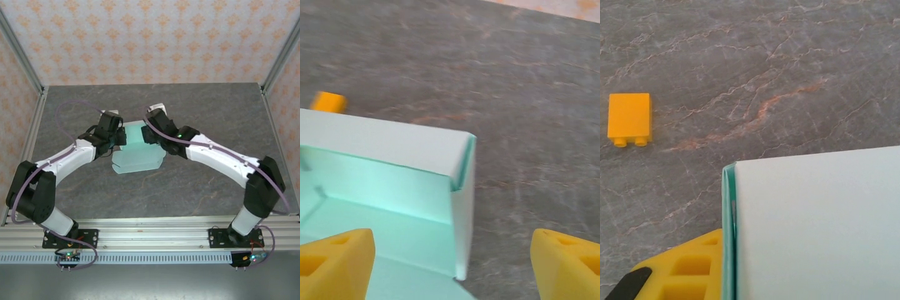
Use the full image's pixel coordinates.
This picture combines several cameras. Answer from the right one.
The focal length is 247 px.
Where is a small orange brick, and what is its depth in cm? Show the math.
Location: (630, 117)
Edges: (629, 93), (629, 142)
Size in pixels = 142 − 93 = 49 px
Real size ≈ 4.1 cm
Depth = focal length × real size ÷ size in pixels = 247 × 4.1 ÷ 49 = 20.7 cm
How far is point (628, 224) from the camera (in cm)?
18.9
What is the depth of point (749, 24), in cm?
26.3
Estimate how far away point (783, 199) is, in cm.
6.3
